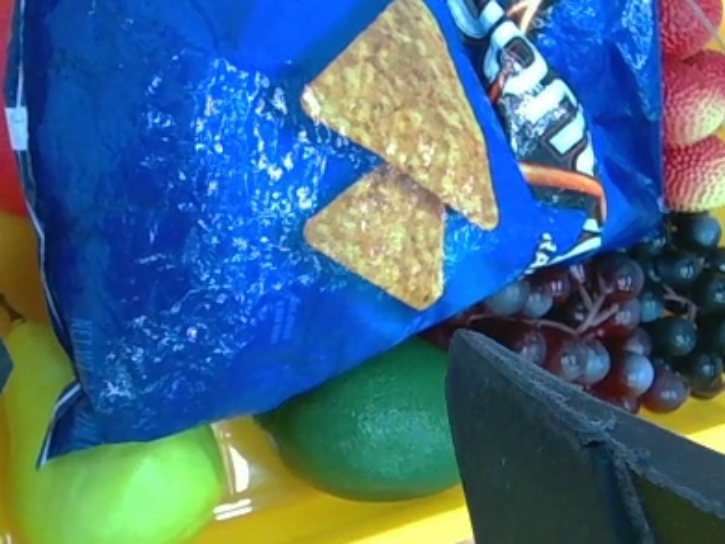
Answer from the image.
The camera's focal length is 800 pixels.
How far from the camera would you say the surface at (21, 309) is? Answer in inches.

11.0 in

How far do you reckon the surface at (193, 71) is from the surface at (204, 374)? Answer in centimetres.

8.3 cm

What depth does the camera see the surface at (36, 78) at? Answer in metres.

0.197 m

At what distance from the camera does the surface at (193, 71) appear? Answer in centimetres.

20.0 cm

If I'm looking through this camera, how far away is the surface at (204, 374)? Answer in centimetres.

22.3 cm

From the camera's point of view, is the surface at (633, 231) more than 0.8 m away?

Nope

